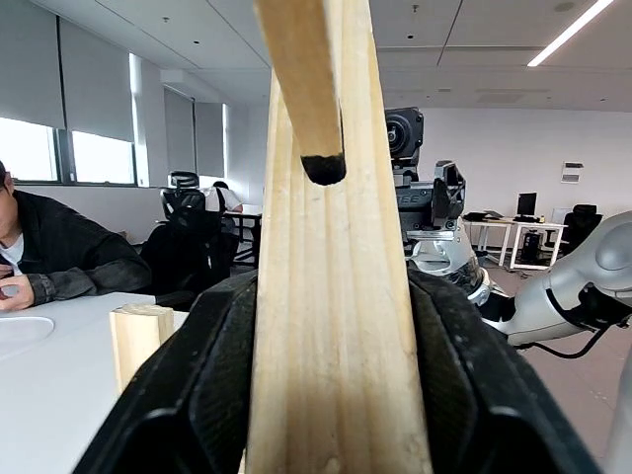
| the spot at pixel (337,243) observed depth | 7.8 cm |
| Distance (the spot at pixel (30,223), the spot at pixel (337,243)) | 111.6 cm |
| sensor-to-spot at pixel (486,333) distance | 5.9 cm |
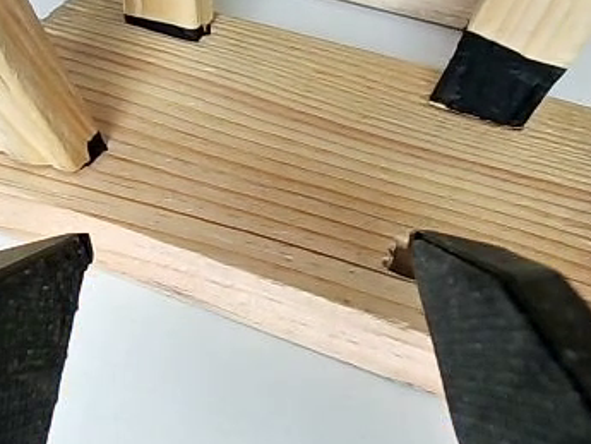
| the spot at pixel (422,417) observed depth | 15.8 cm |
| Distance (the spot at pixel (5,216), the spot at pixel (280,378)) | 10.5 cm |
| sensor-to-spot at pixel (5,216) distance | 16.5 cm |
